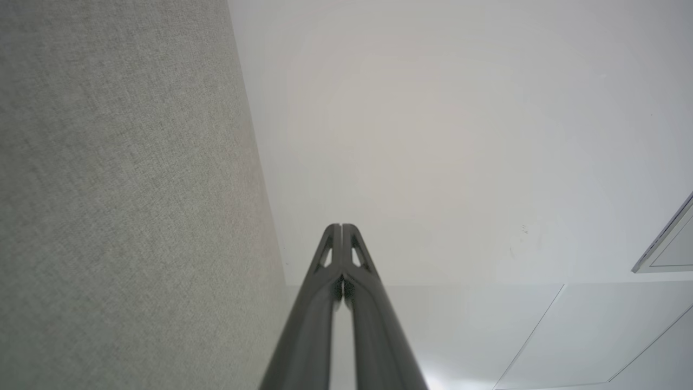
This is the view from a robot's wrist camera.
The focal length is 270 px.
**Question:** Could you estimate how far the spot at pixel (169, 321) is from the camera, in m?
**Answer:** 0.188 m.

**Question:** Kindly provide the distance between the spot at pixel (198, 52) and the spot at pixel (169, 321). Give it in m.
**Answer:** Roughly 0.229 m in a straight line.

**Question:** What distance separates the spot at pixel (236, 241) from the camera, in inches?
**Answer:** The depth is 11.8 in.

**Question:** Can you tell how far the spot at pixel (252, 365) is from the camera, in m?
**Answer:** 0.339 m from the camera.

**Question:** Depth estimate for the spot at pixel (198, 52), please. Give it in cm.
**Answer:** 24.0 cm, roughly.

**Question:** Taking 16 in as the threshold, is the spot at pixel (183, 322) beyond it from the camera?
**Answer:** No

